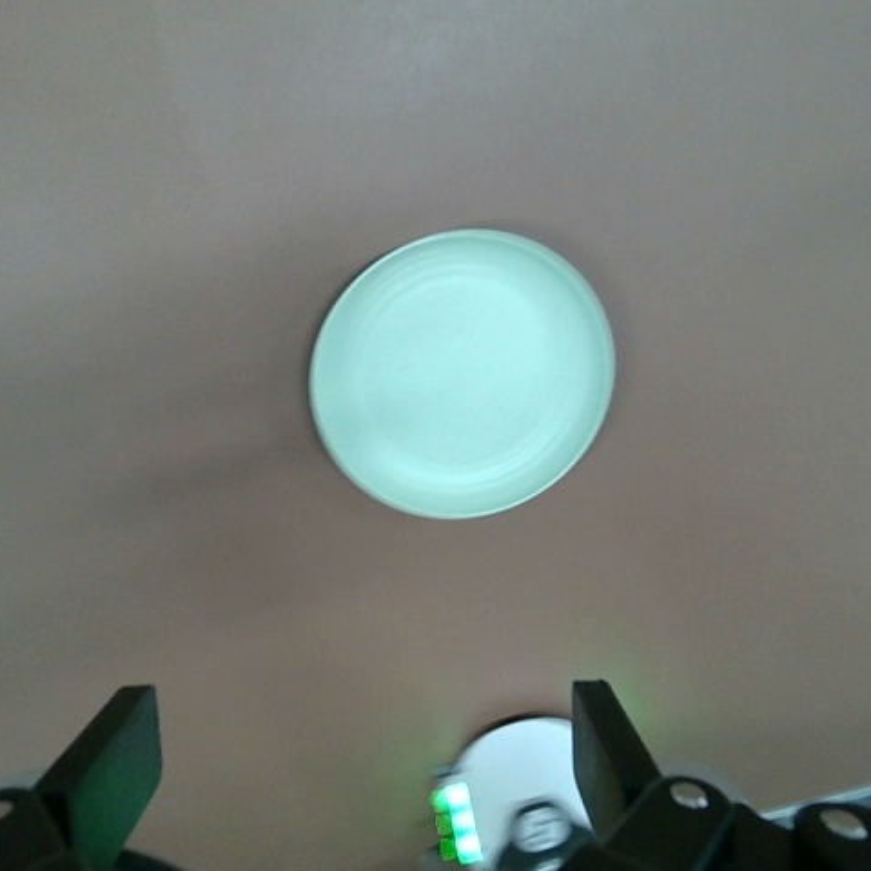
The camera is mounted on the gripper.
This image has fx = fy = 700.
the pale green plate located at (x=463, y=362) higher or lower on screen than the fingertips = Higher
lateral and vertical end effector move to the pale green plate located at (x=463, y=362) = Right 5.3 cm, then up 7.4 cm
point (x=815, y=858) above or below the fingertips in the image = Below
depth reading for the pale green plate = 53.9 cm
